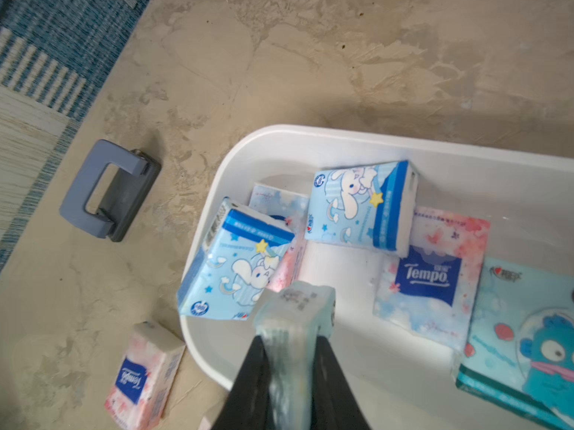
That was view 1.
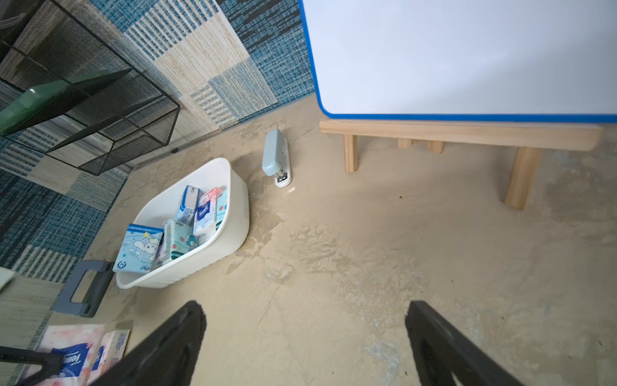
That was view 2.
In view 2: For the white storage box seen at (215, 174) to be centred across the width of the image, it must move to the right.
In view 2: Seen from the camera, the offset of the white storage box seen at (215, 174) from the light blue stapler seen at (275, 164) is 123 mm to the left, 11 mm down and 72 mm forward.
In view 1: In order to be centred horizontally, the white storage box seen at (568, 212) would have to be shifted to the left.
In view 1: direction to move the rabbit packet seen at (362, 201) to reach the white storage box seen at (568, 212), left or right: right
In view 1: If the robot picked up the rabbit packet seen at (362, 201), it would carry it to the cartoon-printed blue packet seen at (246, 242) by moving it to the left in the frame.
